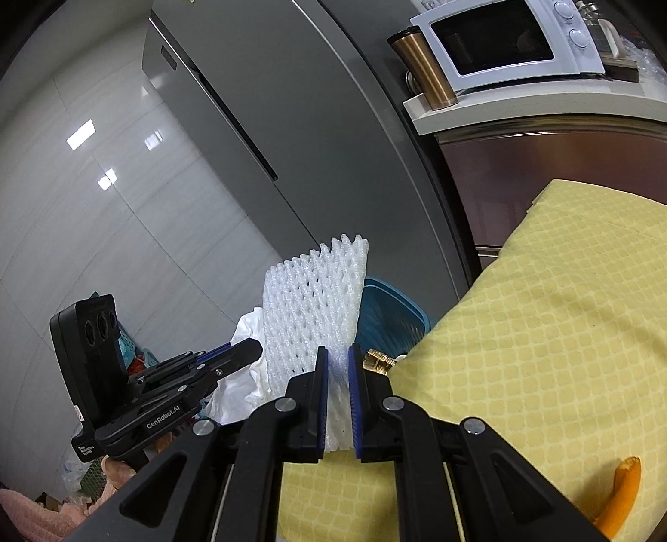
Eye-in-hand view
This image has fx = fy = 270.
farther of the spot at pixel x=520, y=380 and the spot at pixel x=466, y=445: the spot at pixel x=520, y=380
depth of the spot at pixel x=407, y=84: 50.6 cm
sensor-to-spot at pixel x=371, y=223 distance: 72.2 cm
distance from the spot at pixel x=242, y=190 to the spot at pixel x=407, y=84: 81.4 cm
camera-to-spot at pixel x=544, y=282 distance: 15.5 cm
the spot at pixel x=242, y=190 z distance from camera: 107.7 cm
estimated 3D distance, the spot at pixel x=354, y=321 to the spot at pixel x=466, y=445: 7.9 cm
